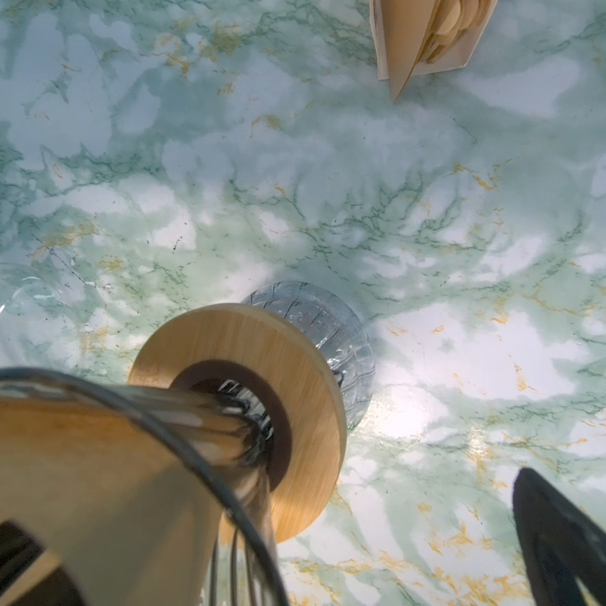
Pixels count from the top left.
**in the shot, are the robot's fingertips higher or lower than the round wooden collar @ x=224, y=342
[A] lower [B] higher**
[A]

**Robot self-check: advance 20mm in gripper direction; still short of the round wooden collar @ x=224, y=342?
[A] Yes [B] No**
[A]

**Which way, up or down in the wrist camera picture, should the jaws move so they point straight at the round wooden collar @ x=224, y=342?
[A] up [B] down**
[A]

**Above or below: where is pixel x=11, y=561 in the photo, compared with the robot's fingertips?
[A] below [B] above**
[A]

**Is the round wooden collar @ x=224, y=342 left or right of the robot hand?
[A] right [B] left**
[B]

